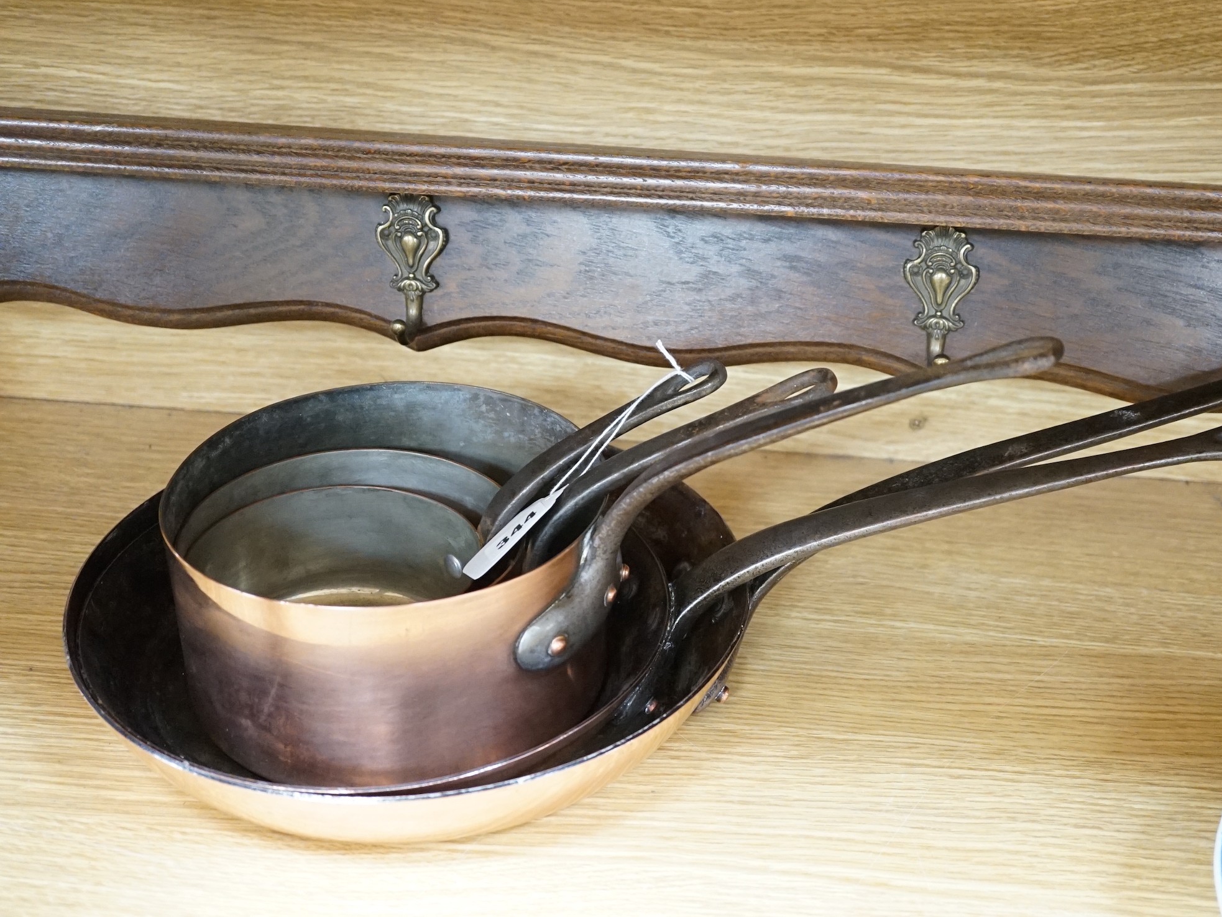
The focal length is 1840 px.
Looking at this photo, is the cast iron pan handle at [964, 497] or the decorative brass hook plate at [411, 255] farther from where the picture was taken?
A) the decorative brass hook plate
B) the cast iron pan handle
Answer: A) the decorative brass hook plate
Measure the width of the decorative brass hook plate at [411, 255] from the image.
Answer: 0.025 m
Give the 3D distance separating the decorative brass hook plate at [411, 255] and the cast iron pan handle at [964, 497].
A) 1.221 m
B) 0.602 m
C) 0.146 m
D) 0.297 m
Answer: D) 0.297 m
